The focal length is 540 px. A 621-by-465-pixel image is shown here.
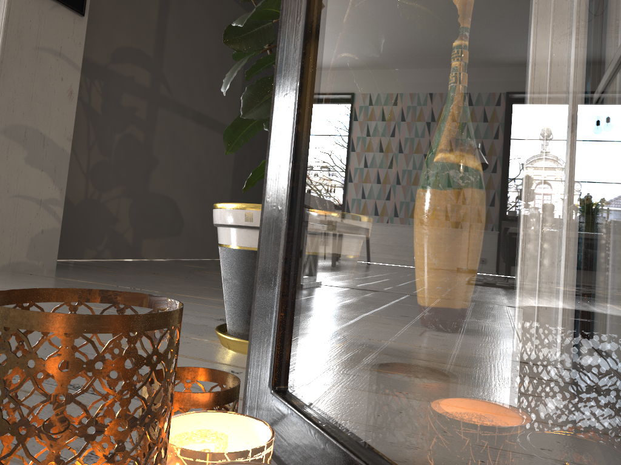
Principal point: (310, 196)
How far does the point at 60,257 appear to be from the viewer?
302cm

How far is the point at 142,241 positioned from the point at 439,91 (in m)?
3.57

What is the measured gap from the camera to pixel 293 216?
22.6 inches

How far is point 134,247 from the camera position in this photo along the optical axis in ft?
11.9

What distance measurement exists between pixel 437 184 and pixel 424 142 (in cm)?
4

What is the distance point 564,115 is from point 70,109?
8.32 ft

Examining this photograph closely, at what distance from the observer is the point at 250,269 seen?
3.46 ft

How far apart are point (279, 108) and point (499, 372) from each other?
0.41 meters

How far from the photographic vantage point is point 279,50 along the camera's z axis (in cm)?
65

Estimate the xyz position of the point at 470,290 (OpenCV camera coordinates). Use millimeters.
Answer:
(97, 58, 327)

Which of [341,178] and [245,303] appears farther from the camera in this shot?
[245,303]

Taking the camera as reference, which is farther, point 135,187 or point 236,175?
point 236,175

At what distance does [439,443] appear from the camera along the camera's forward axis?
0.34 m

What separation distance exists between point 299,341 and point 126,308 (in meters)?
0.21

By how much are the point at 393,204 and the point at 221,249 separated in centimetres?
76

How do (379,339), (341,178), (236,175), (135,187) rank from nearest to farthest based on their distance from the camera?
1. (379,339)
2. (341,178)
3. (135,187)
4. (236,175)

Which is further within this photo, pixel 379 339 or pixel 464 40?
pixel 379 339

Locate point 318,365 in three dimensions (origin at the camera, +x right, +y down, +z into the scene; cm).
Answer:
(1, 16, 49)

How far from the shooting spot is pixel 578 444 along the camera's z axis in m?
0.25

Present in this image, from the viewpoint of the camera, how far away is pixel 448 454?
0.33m

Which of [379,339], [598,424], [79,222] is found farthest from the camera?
[79,222]

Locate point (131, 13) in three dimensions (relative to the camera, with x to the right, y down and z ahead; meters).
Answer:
(-1.16, -1.18, 3.47)

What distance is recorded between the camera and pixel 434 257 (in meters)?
0.36
